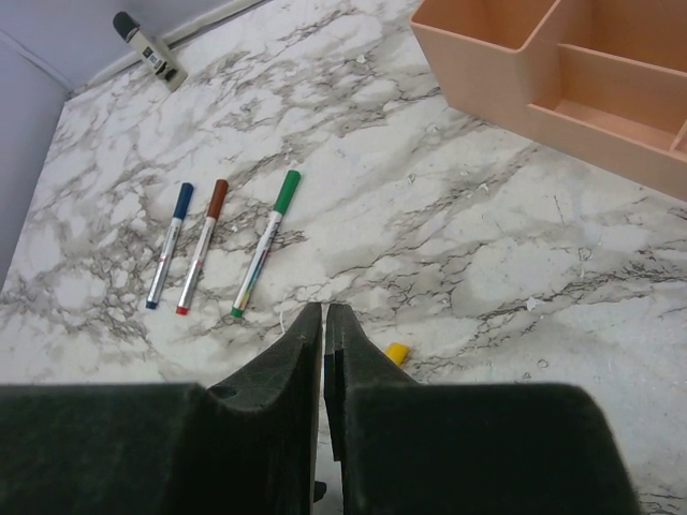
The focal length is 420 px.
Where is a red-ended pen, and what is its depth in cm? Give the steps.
Pixel: (220, 187)
Edges: (181, 313), (223, 180)
Apparent size = √((223 − 181)² + (313 − 180)²) = 139 px
True size ≈ 14.0 cm
Distance = focal length × true size ÷ apparent size = 420 × 14.0 ÷ 139 = 42.3 cm
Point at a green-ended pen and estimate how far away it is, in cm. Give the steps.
Pixel: (292, 179)
Edges: (235, 315), (295, 171)
Apparent size = √((295 − 235)² + (315 − 171)²) = 156 px
True size ≈ 14.1 cm
Distance = focal length × true size ÷ apparent size = 420 × 14.1 ÷ 156 = 38.0 cm
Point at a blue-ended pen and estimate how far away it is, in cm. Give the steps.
Pixel: (187, 188)
Edges: (149, 308), (188, 183)
Apparent size = √((188 − 149)² + (308 − 183)²) = 131 px
True size ≈ 14.0 cm
Distance = focal length × true size ÷ apparent size = 420 × 14.0 ÷ 131 = 44.9 cm
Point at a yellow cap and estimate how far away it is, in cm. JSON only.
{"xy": [397, 349], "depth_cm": 28.7}
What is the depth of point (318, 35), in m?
0.448
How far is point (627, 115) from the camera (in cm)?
25.2
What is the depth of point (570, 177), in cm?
27.6
